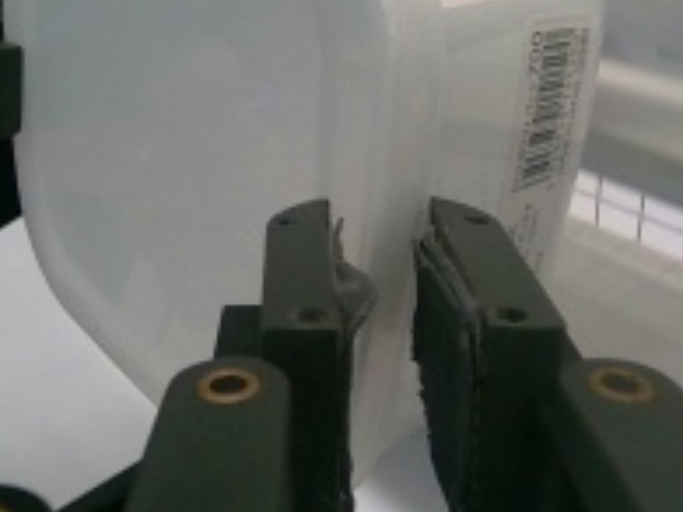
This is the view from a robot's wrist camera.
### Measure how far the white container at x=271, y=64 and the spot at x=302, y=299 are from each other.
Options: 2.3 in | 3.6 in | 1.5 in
2.3 in

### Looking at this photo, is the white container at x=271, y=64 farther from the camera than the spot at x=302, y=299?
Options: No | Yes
Yes

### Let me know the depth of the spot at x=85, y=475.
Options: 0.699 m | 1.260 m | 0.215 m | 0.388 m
0.388 m

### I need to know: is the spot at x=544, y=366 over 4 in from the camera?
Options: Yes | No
No

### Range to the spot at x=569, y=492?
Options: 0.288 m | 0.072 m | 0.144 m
0.072 m

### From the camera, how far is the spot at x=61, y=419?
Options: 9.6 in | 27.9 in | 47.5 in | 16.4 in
16.4 in

